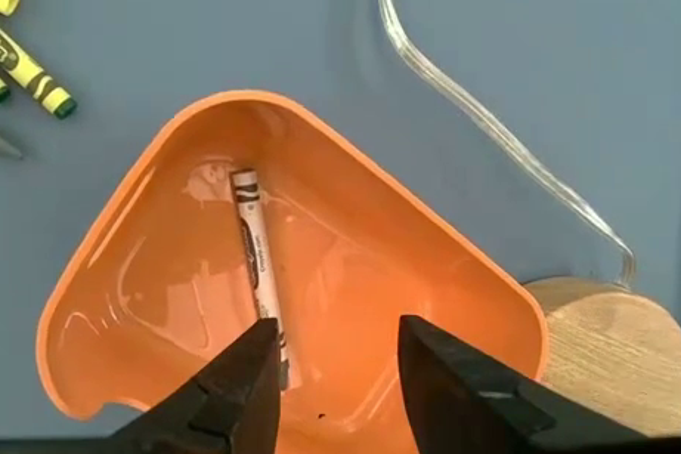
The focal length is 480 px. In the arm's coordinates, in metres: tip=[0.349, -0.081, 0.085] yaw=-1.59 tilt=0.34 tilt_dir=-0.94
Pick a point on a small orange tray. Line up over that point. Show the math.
Small orange tray: at (115, 296)
Going straight down, the gripper lands at: (262, 282)
Gap right in the image ≈ -0.055 m
Gap up in the image ≈ -0.003 m
Image right, in the arm's axes = (cos(yaw), sin(yaw)) = (cos(-1.59), sin(-1.59)) = (-0.019, -1.000)
Image up, in the arm's axes = (-sin(yaw), cos(yaw)) = (1.000, -0.019)
Move = gap right × image right + gap up × image up = -0.055 × (-0.019, -1.000) + (-0.003) × (1.000, -0.019) = (-0.002, 0.055) m
Target = tip + move = (0.349, -0.081) + (-0.002, 0.055) = (0.347, -0.026) m
Distance to move = √((-0.002)² + 0.055²) = 0.055 m
Lined up before the move (within 0.02 m)? 0.055 ≥ 0.02, so no
